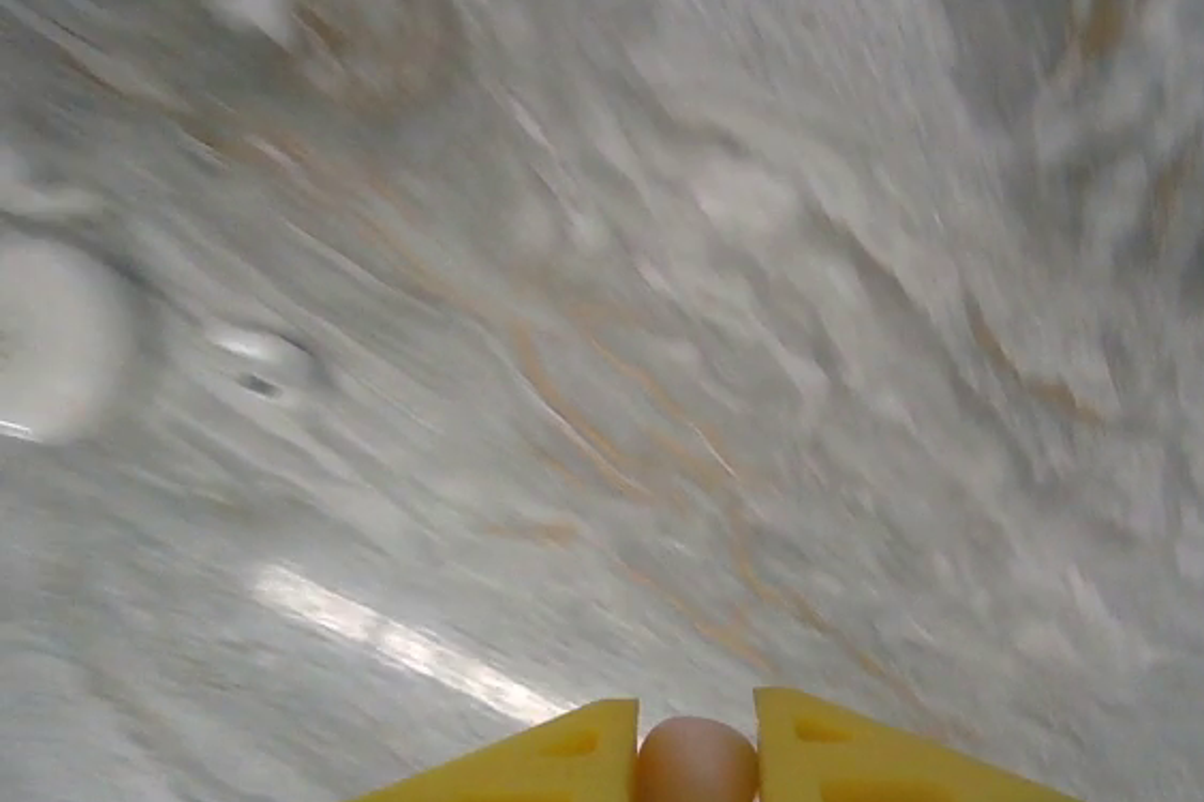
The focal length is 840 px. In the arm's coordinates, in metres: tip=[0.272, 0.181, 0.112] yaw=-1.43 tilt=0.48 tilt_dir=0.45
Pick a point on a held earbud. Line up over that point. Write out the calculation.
Held earbud: at (696, 800)
Spot straight below the gripper: (696, 736)
Offset right in the image ≈ 0.001 m
Offset up in the image ≈ -0.005 m
Image right, in the arm's axes = (cos(yaw), sin(yaw)) = (cos(-1.43), sin(-1.43)) = (0.140, -0.990)
Image up, in the arm's axes = (-sin(yaw), cos(yaw)) = (0.990, 0.140)
Move = offset right × image right + offset up × image up = 0.001 × (0.140, -0.990) + (-0.005) × (0.990, 0.140) = (-0.005, -0.002) m
Target = tip + move = (0.272, 0.181) + (-0.005, -0.002) = (0.267, 0.179) m
Length of the move = √((-0.005)² + (-0.002)²) = 0.005 m
Lined up before moving (within 0.02 m)? 0.005 < 0.02, so yes
